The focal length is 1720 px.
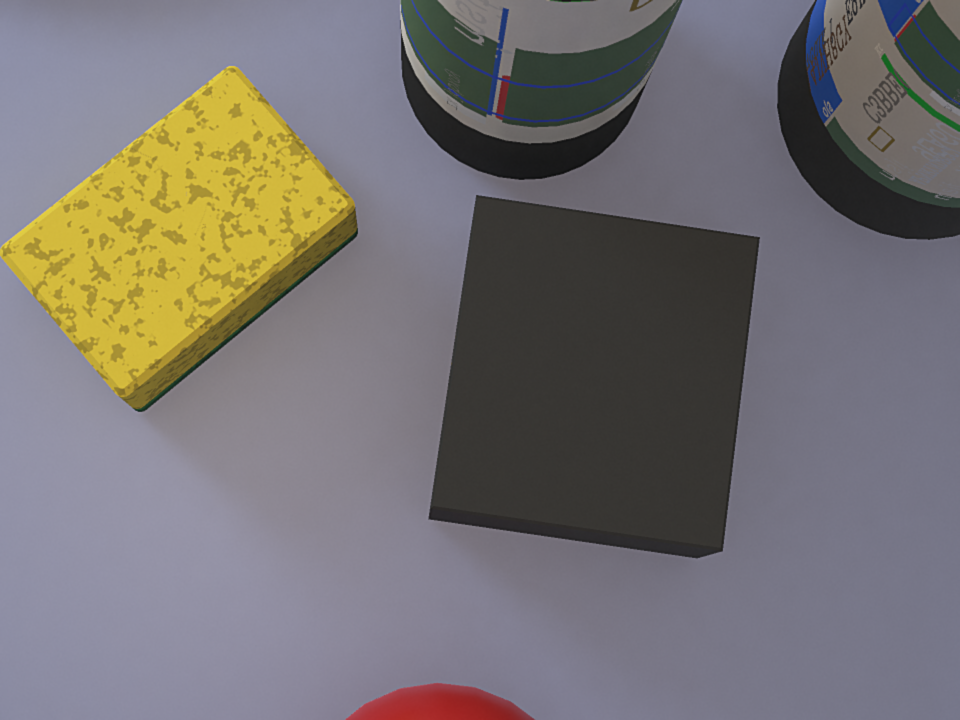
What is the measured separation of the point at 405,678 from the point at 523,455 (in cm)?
8.2

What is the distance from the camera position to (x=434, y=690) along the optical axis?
45.8 centimetres

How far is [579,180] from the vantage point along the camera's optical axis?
0.531 m

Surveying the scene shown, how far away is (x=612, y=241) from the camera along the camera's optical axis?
48.4 cm

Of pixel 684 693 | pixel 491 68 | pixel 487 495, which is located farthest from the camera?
pixel 684 693

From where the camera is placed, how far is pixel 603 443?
0.474m

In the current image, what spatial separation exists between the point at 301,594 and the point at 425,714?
76mm

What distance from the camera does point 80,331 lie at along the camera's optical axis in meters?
0.482

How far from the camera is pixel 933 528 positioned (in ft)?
1.702

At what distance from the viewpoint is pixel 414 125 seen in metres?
0.532

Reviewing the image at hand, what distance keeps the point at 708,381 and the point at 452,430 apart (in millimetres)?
72

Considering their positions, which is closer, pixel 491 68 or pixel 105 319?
pixel 491 68

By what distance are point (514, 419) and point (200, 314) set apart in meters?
0.093

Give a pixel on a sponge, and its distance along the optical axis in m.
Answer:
(183, 239), 0.487 m

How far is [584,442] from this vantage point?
1.556 ft

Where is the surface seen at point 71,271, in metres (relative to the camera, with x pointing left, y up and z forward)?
(0.115, 0.025, 0.485)

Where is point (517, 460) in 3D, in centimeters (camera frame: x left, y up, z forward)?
(-1.0, -2.8, 47.3)

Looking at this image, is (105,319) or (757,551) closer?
(105,319)
